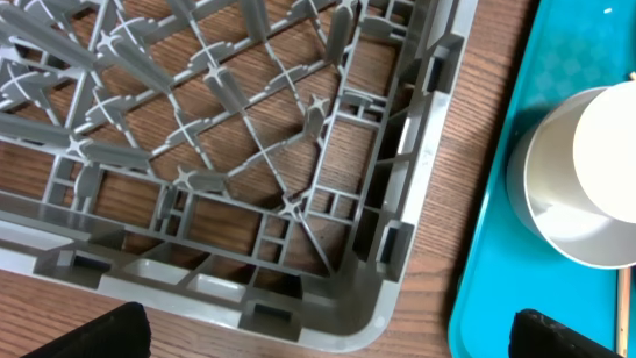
As far as I can tell, the bowl seen at x=563, y=230 is 27.9 cm from the camera.
The depth of point x=127, y=126 is 25.9 cm.
From the lens, point x=578, y=4 is about 28.7 cm away.
As far as I can tell, point x=563, y=264 is 28.4 cm from the camera.
Measured from the camera, point x=515, y=306 is 28.2 cm away.
From the viewpoint of this photo, point x=243, y=43 is 26.1 cm away.
